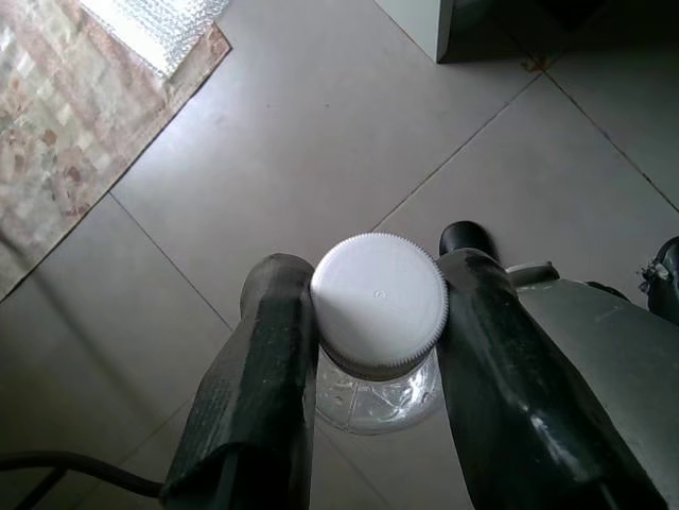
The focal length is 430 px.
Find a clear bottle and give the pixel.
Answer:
(379, 320)

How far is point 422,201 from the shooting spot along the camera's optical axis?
0.62 m

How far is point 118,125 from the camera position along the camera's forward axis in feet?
2.24

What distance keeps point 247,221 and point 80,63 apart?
0.37m

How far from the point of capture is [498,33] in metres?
0.57

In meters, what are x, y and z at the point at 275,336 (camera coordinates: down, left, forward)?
(0.013, 0.010, 0.066)

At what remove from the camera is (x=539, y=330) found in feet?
0.22

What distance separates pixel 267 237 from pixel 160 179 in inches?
7.81

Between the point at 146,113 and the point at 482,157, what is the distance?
1.680ft

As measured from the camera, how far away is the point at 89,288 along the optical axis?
2.412 feet

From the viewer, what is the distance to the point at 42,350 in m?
0.78

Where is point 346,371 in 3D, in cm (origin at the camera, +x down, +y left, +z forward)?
(2.5, -0.1, 9.0)

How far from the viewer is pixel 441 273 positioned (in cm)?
9.1

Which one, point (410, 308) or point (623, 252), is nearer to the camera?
point (410, 308)

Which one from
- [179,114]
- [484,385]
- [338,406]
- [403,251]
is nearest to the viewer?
[484,385]

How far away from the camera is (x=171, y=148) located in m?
0.67

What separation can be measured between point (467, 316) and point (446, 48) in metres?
0.56

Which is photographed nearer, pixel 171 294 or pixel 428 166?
pixel 428 166
